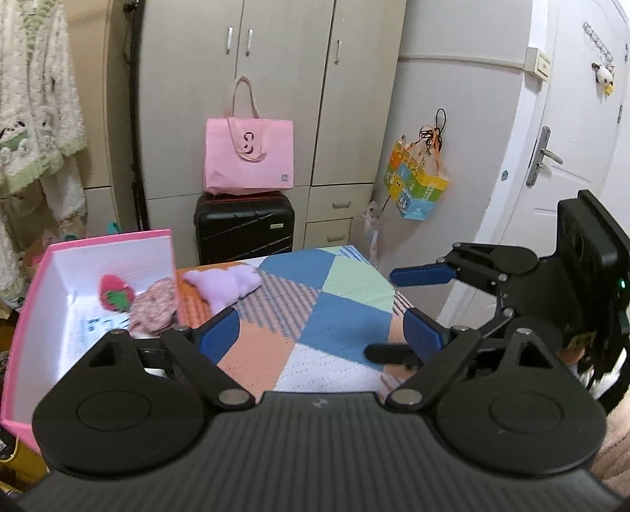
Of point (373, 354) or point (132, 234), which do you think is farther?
point (132, 234)

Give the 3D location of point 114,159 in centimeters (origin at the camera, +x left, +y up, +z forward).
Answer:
(83.1, 34.3, 95.5)

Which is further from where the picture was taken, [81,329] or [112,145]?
[112,145]

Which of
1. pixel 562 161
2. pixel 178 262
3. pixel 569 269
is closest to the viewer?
pixel 569 269

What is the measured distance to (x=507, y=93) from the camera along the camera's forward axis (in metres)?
0.657

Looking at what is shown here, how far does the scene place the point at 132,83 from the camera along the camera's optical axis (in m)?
0.881

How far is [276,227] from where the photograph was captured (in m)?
1.015

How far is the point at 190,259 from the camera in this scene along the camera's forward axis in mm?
1189

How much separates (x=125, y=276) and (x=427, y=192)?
3.022 feet

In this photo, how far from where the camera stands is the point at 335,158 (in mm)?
1233

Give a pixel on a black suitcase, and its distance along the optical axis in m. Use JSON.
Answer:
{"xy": [244, 227], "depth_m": 0.968}

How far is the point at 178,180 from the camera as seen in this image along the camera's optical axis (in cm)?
99.6

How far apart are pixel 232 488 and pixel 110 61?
4.158 feet

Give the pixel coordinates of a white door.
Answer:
[571, 158]

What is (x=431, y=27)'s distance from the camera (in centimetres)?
88.4

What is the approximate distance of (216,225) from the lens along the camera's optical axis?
0.935 m

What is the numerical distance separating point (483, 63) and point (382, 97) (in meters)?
0.518

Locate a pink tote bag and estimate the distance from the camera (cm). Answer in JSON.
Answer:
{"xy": [248, 158], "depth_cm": 95.1}

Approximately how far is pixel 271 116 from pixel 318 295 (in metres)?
0.799

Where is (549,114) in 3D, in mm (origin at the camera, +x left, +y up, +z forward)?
(-753, 418, 663)
